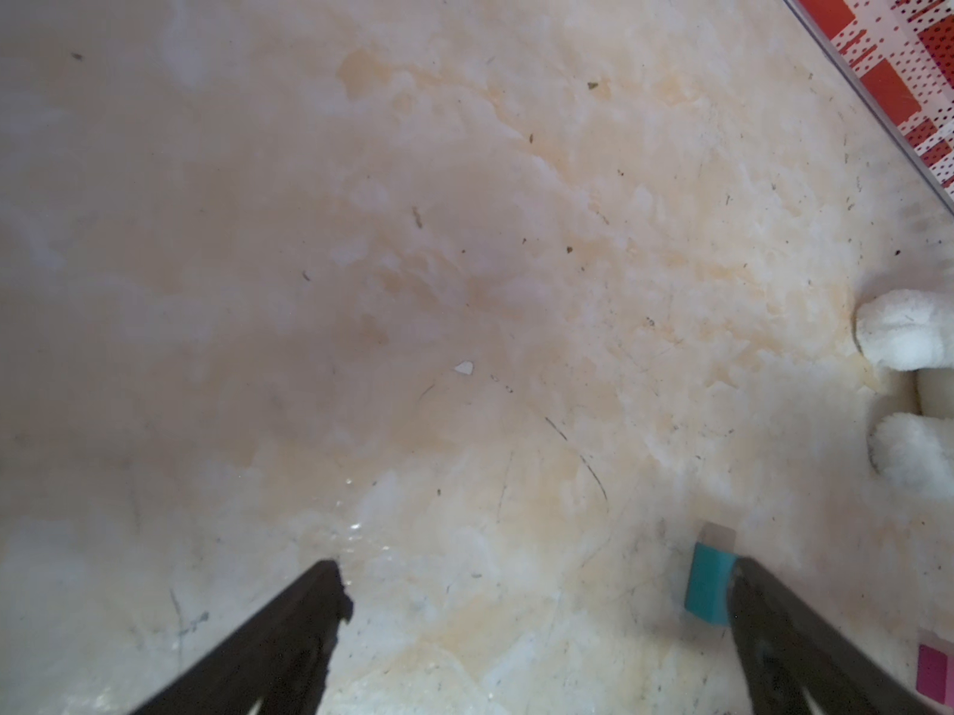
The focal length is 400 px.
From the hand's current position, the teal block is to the right.
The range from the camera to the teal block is 7.7 in.
